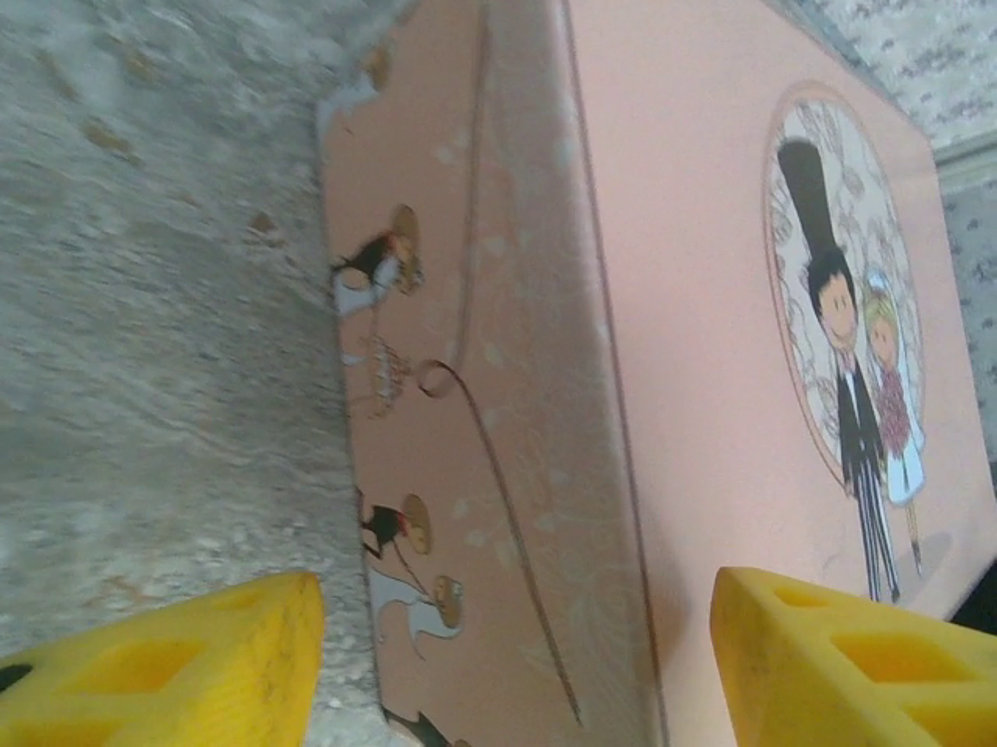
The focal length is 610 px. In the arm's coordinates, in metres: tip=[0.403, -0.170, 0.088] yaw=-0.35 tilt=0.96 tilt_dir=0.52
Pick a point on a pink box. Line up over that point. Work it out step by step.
Pink box: at (639, 245)
Going straight down, the gripper lands at: (312, 573)
Gap right in the picture: about 0.010 m
Gap up in the picture: about 0.056 m
Picture right, in the arm's axes = (cos(yaw), sin(yaw)) = (cos(-0.35), sin(-0.35)) = (0.939, -0.343)
Picture up, in the arm's axes = (-sin(yaw), cos(yaw)) = (0.343, 0.939)
Move = gap right * picture right + gap up * picture up = 0.010 * (0.939, -0.343) + 0.056 * (0.343, 0.939) = (0.029, 0.049) m
Target = tip + move = (0.403, -0.170) + (0.029, 0.049) = (0.432, -0.121) m
Distance to move = sqrt(0.029^2 + 0.049^2) = 0.057 m
Lined up to begin with (within 0.02 m)? 0.057 >= 0.02, so no
